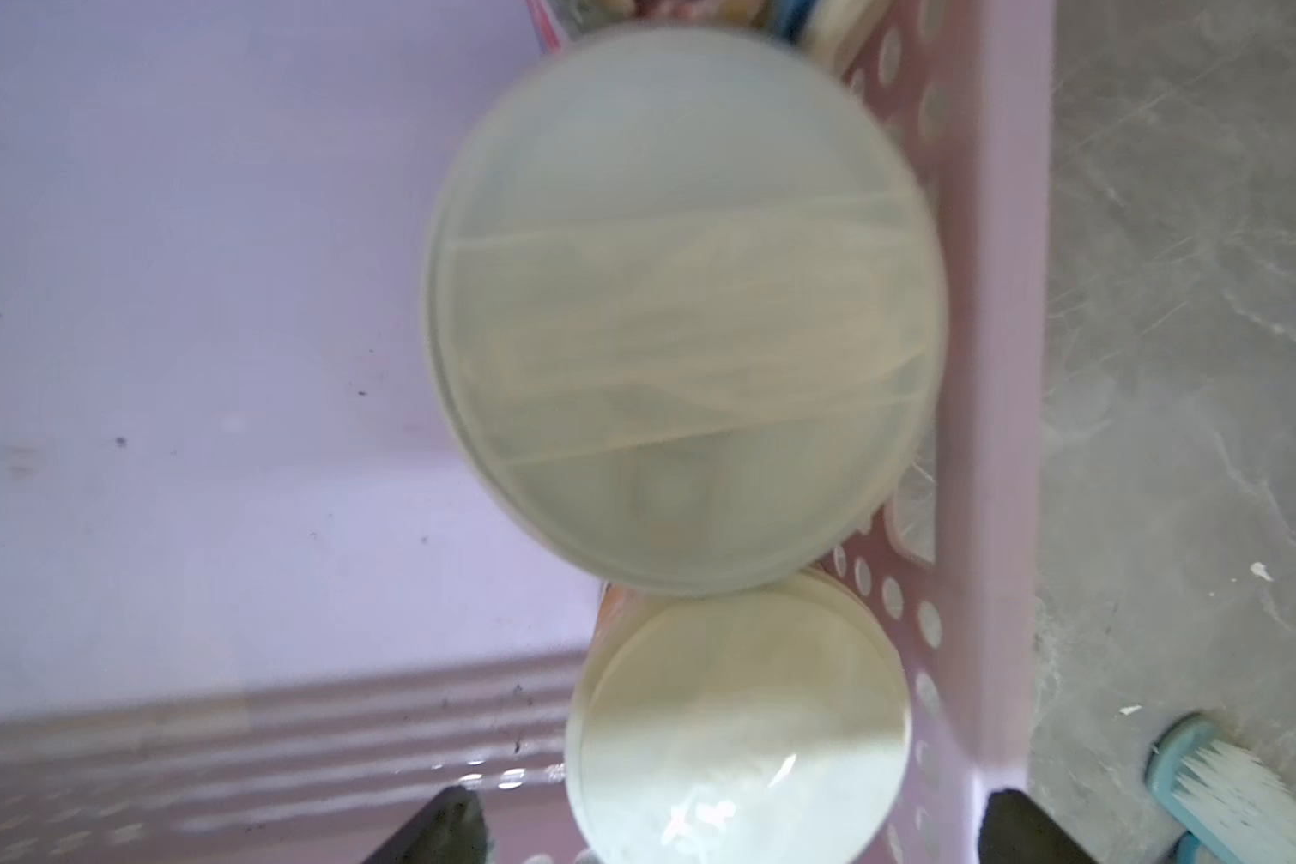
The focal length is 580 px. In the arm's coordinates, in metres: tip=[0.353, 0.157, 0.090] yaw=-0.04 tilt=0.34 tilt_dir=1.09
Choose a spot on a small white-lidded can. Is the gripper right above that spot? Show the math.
Small white-lidded can: at (737, 756)
Going straight down, the gripper lands at: (717, 772)
Error right in the image ≈ 0.004 m
Error up in the image ≈ 0.002 m
Image right, in the arm's axes = (cos(yaw), sin(yaw)) = (cos(-0.04), sin(-0.04)) = (0.999, -0.040)
Image up, in the arm's axes = (-sin(yaw), cos(yaw)) = (0.040, 0.999)
Move = error right × image right + error up × image up = 0.004 × (0.999, -0.040) + 0.002 × (0.040, 0.999) = (0.004, 0.002) m
New position = tip + move = (0.353, 0.157) + (0.004, 0.002) = (0.357, 0.159) m
Distance to move = √(0.004² + 0.002²) = 0.004 m
Lined up (within 0.02 m)? 0.004 < 0.02, so yes
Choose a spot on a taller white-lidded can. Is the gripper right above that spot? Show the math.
Taller white-lidded can: at (683, 329)
Going straight down, the gripper lands at: (717, 772)
Error right in the image ≈ -0.007 m
Error up in the image ≈ 0.073 m
Image right, in the arm's axes = (cos(yaw), sin(yaw)) = (cos(-0.04), sin(-0.04)) = (0.999, -0.040)
Image up, in the arm's axes = (-sin(yaw), cos(yaw)) = (0.040, 0.999)
Move = error right × image right + error up × image up = -0.007 × (0.999, -0.040) + 0.073 × (0.040, 0.999) = (-0.004, 0.073) m
New position = tip + move = (0.353, 0.157) + (-0.004, 0.073) = (0.349, 0.230) m
Distance to move = √((-0.004)² + 0.073²) = 0.073 m
Lined up (within 0.02 m)? 0.073 ≥ 0.02, so no
